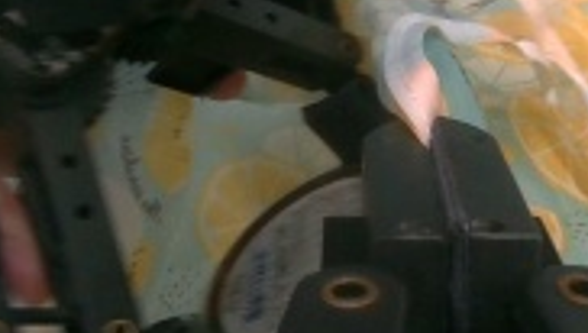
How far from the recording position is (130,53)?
173 millimetres

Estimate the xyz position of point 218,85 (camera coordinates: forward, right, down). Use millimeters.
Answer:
(191, -20, -22)

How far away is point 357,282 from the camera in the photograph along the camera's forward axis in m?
0.076

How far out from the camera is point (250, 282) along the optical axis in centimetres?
18.9

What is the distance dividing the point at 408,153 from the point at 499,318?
0.034m

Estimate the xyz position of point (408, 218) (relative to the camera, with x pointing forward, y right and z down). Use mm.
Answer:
(84, 14, 6)

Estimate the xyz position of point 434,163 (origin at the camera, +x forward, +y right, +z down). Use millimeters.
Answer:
(101, 21, 0)

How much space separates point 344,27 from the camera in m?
0.191

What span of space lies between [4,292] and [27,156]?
0.085 feet

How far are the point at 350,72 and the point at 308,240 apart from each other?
46 millimetres

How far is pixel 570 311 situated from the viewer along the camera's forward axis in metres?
0.068

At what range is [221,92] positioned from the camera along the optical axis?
0.632 ft

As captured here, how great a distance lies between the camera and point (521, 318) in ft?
0.242

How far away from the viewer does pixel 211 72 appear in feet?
0.617

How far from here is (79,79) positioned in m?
0.146
